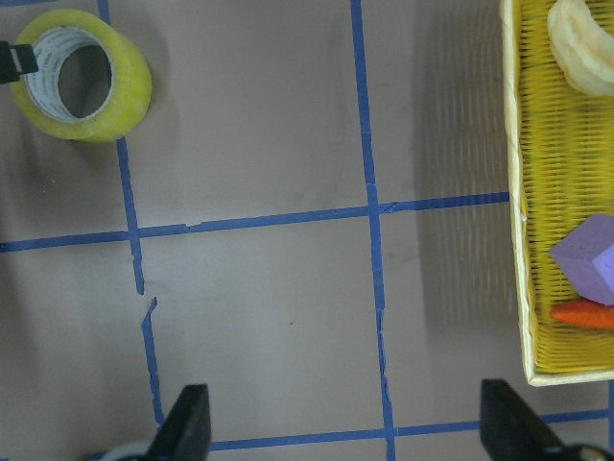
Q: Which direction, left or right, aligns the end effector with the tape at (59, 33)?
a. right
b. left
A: b
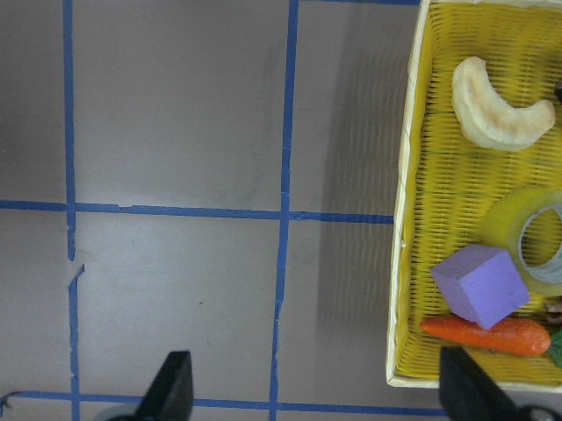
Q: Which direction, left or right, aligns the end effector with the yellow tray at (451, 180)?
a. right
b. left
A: a
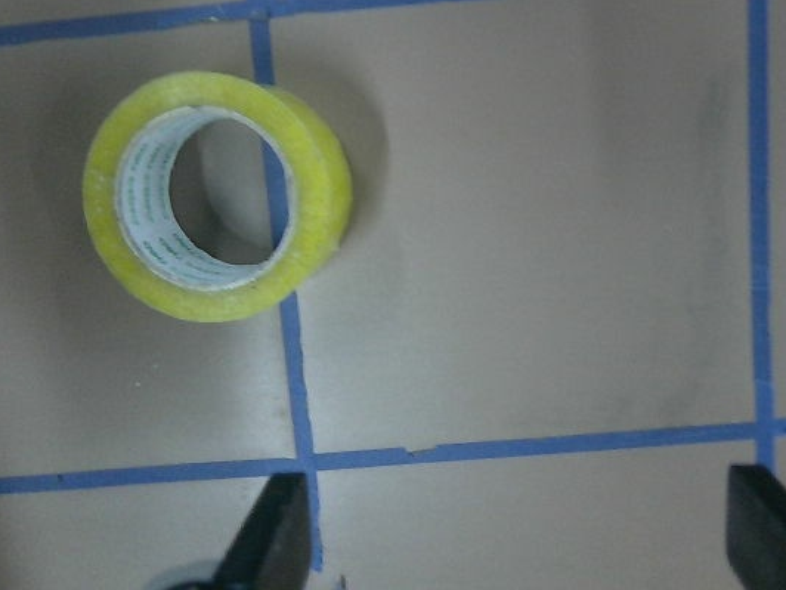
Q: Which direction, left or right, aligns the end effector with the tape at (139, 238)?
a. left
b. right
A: a
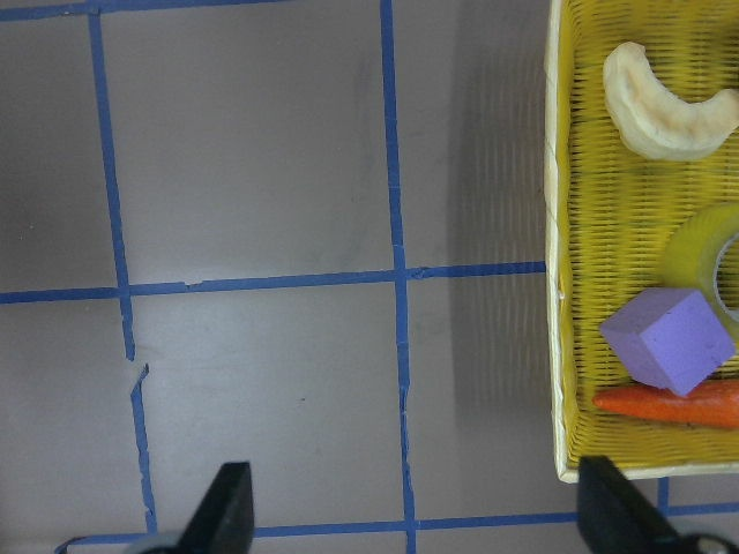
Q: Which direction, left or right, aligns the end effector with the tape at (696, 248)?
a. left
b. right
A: b
